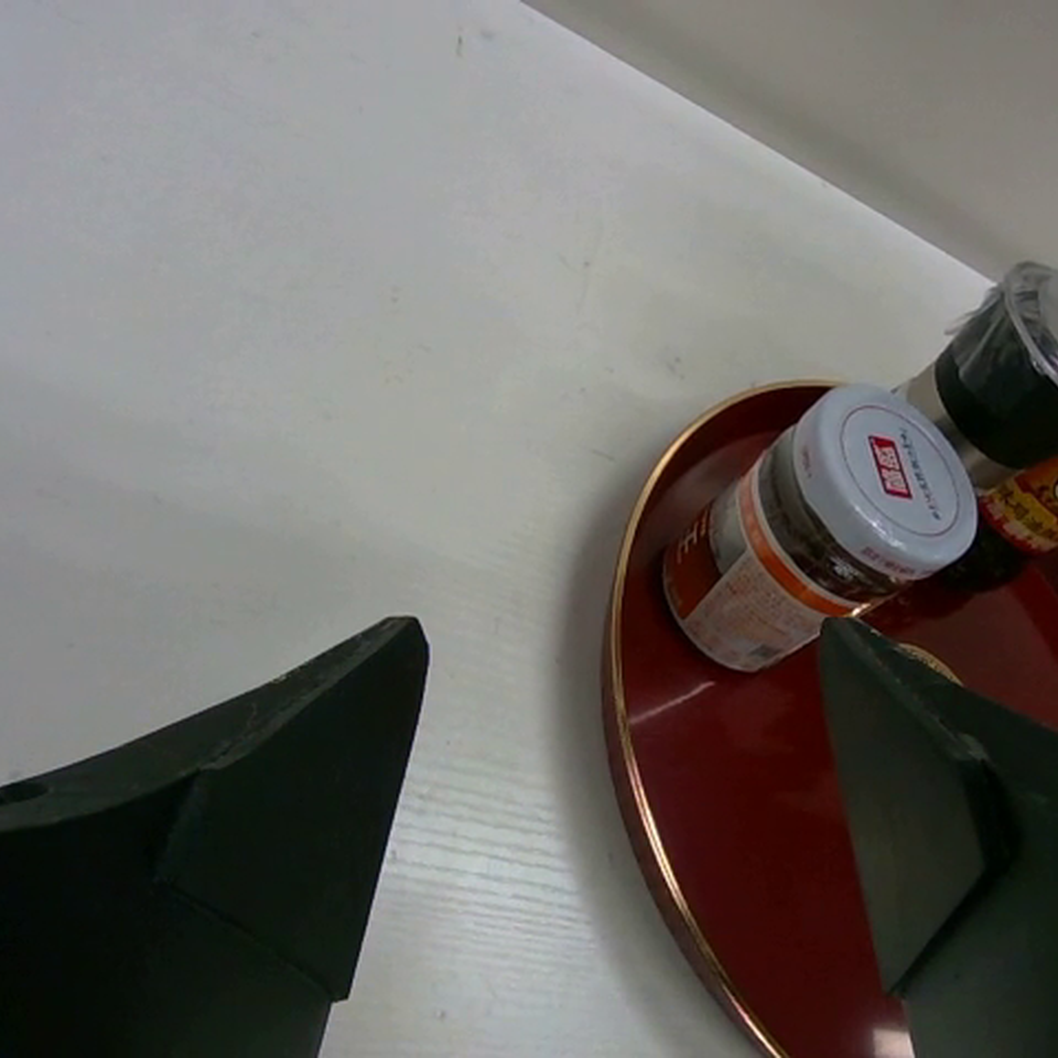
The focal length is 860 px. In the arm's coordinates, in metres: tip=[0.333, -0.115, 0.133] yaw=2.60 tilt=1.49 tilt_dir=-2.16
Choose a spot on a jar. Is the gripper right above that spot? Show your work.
Jar: at (854, 505)
Going straight down, the gripper lands at: (410, 813)
Offset right in the image ≈ 0.081 m
Offset up in the image ≈ 0.069 m
Image right, in the arm's axes = (cos(yaw), sin(yaw)) = (cos(2.60), sin(2.60)) = (-0.857, 0.516)
Image up, in the arm's axes = (-sin(yaw), cos(yaw)) = (-0.516, -0.857)
Move = offset right * image right + offset up * image up = 0.081 * (-0.857, 0.516) + 0.069 * (-0.516, -0.857) = (-0.105, -0.017) m
Target = tip + move = (0.333, -0.115) + (-0.105, -0.017) = (0.228, -0.132) m
Length of the move = sqrt((-0.105)^2 + (-0.017)^2) = 0.106 m
Lined up (within 0.02 m)? 0.106 >= 0.02, so no
